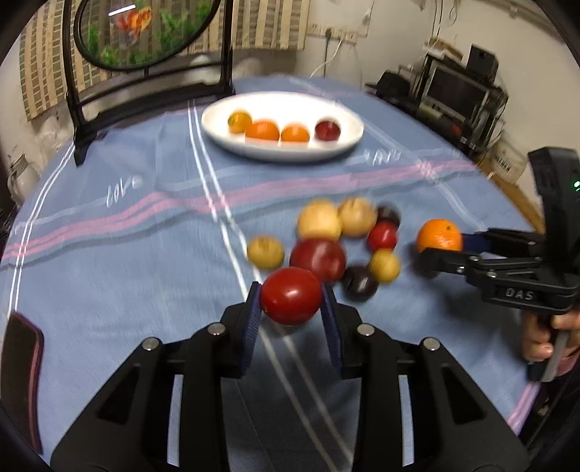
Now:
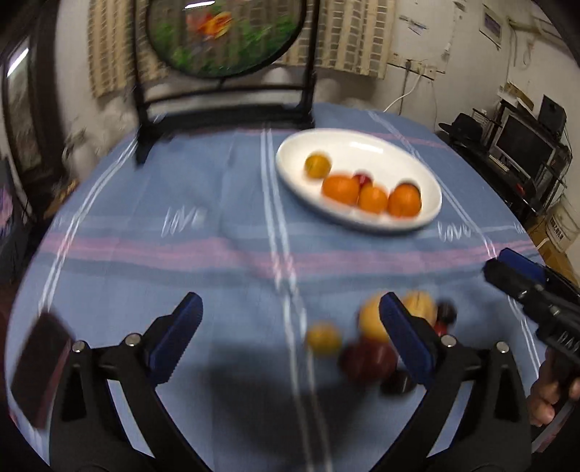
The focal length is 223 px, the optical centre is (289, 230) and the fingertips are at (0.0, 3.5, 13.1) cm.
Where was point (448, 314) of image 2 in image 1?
[389, 215]
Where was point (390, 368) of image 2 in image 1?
[340, 266]
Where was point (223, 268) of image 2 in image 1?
[163, 217]
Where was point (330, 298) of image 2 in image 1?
[266, 218]
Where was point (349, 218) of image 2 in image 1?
[275, 151]
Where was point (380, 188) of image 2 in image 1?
[300, 126]
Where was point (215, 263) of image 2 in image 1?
[155, 215]
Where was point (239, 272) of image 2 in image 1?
[177, 217]
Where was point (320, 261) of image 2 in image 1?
[252, 192]
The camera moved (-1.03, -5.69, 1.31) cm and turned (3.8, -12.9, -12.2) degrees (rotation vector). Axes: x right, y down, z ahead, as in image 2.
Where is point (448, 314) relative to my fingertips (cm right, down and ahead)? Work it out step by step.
Match in image 1: (389, 215)
Lens distortion: too large to triangulate
Estimated depth ≈ 15.9 cm
Right of the camera ≈ 14.8 cm
Down from the camera ≈ 7.9 cm
From the fingertips = (right, down, depth) − fingertips = (14.8, 7.9, 15.9) − (0.0, 3.5, 13.1) = (14.8, 4.4, 2.8) cm
Between the fingers? no
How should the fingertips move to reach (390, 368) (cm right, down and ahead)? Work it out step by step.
Match in image 1: (340, 266)
Lens distortion: too large to triangulate
Estimated depth ≈ 12.2 cm
Right of the camera ≈ 7.0 cm
Down from the camera ≈ 9.6 cm
From the fingertips = (right, down, depth) − fingertips = (7.0, 9.6, 12.2) − (0.0, 3.5, 13.1) = (7.0, 6.1, -0.9) cm
Between the fingers? no
